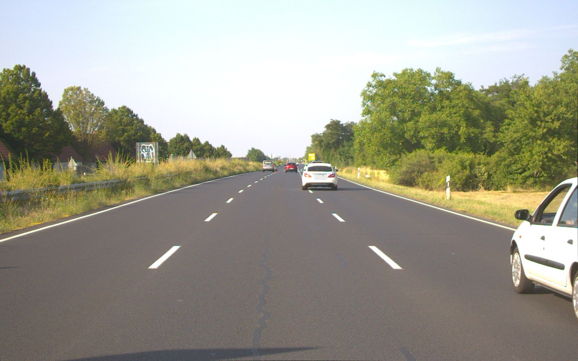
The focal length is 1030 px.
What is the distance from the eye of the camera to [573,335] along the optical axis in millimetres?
9265

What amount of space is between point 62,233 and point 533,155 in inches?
1873

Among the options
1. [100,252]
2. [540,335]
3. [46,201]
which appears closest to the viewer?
[540,335]

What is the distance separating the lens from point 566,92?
2721 inches

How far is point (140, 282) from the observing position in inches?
516

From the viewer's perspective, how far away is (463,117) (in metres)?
77.7

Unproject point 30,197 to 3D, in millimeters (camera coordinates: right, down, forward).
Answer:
(-7394, 588, 29688)

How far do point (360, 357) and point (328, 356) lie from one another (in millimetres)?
249

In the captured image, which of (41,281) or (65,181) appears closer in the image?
(41,281)

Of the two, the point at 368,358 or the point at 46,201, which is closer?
the point at 368,358

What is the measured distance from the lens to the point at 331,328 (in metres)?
9.63

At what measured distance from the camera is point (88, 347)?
8546 mm

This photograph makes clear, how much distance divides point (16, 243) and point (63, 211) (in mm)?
8848

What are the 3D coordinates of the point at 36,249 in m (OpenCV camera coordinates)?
(-4.39, 1.26, 18.05)

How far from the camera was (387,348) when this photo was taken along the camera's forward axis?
8.69 metres

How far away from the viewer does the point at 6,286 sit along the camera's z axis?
12590mm

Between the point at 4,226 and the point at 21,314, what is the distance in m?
11.8

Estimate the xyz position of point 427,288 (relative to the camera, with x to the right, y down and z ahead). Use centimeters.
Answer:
(173, 138, 1277)

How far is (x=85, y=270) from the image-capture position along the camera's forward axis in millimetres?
14836

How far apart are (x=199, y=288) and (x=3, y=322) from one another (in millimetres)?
3086

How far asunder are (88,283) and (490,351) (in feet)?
21.0

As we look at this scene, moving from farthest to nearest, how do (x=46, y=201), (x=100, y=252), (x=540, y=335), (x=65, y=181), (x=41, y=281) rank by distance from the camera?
(x=65, y=181) → (x=46, y=201) → (x=100, y=252) → (x=41, y=281) → (x=540, y=335)

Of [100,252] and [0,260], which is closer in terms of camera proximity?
[0,260]
